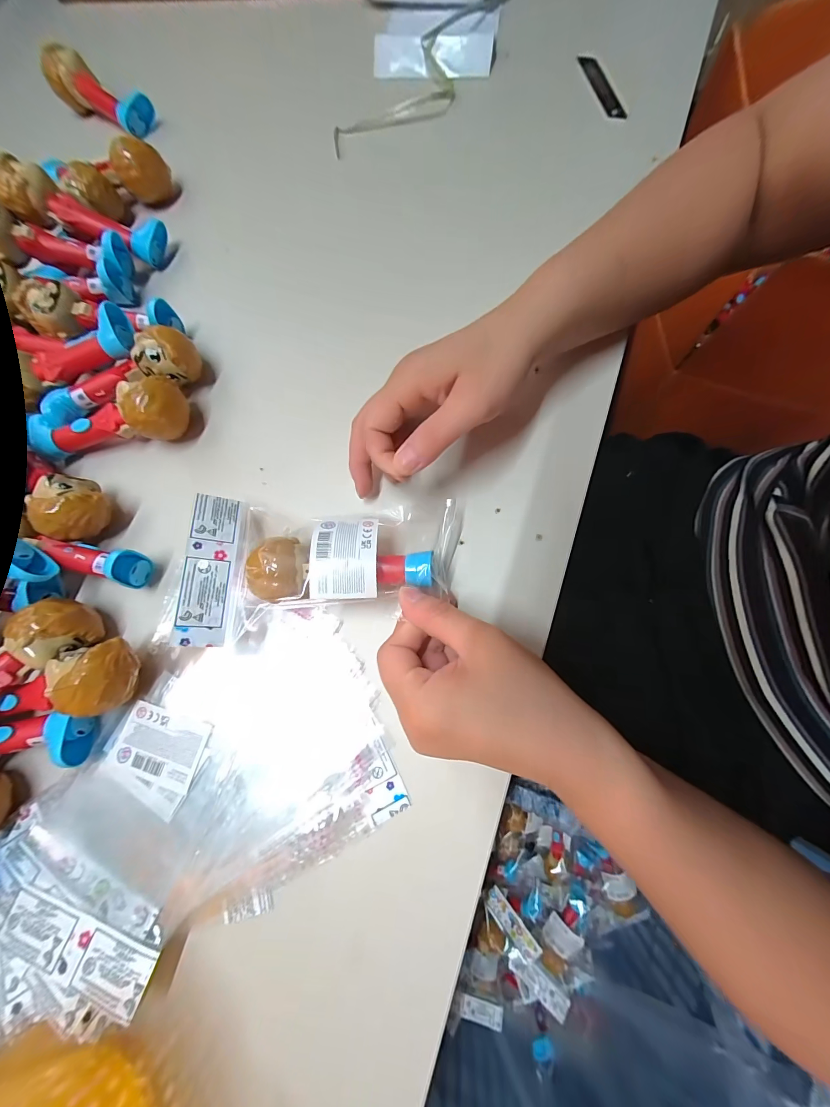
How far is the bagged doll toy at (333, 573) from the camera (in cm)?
24.0
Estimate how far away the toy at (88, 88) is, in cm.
38.6
